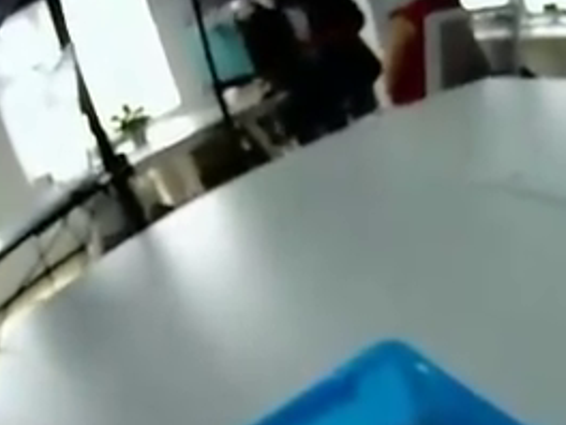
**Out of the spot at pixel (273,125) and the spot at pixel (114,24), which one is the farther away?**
spot at pixel (114,24)

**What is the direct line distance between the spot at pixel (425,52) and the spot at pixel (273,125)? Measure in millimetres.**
1061

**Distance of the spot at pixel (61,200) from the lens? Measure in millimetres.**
774

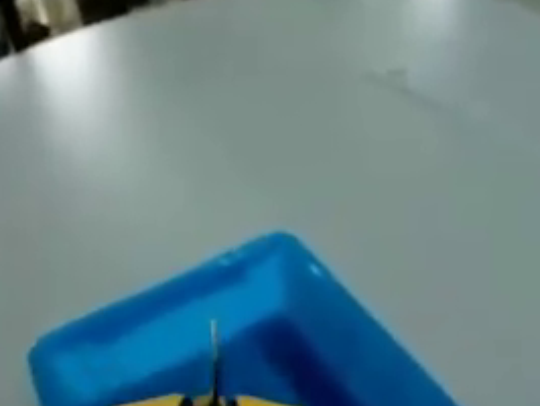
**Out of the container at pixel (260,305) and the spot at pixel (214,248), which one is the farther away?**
spot at pixel (214,248)

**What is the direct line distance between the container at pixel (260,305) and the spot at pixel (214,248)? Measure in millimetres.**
68

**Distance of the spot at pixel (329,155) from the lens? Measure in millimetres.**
335

